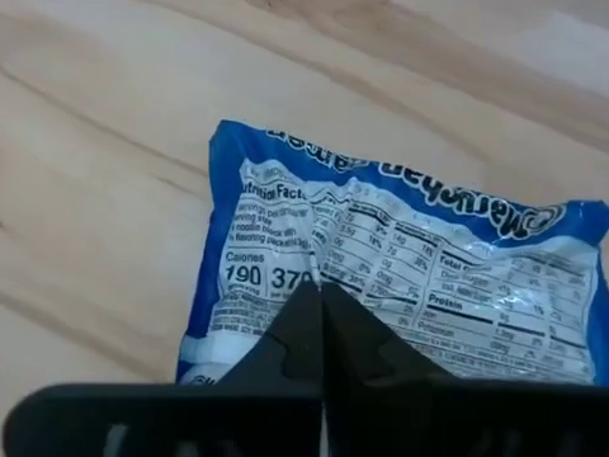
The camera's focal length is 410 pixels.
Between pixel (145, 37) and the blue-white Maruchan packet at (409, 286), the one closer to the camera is the blue-white Maruchan packet at (409, 286).
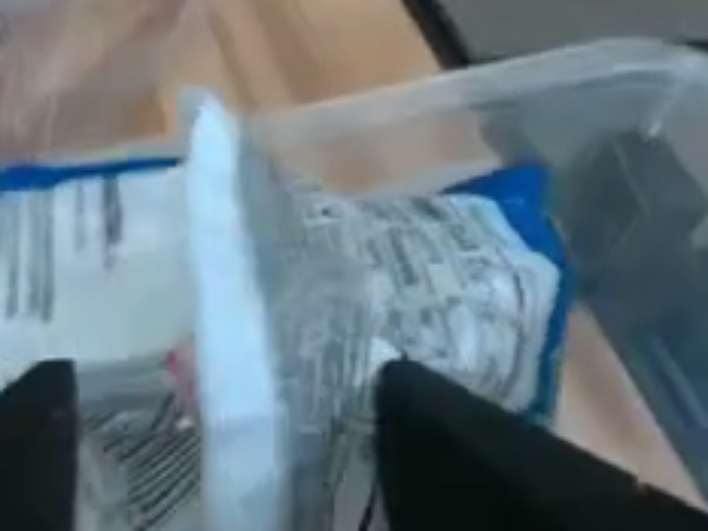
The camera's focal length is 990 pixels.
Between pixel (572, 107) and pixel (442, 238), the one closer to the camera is pixel (442, 238).
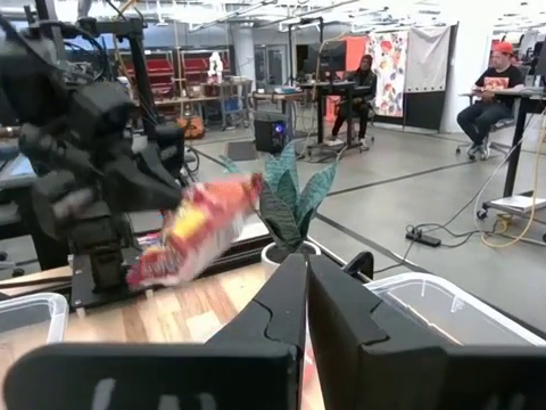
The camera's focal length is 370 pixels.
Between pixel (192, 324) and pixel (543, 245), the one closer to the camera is pixel (192, 324).
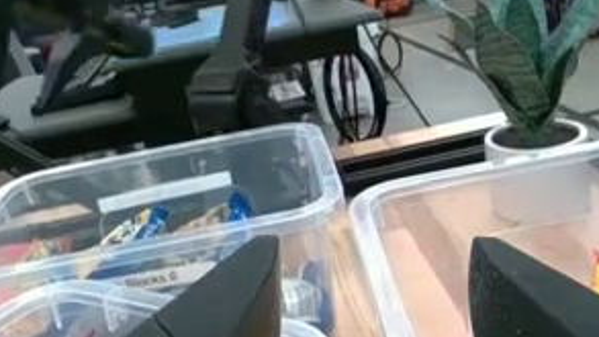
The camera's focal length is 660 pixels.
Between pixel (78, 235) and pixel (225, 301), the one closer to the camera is pixel (225, 301).
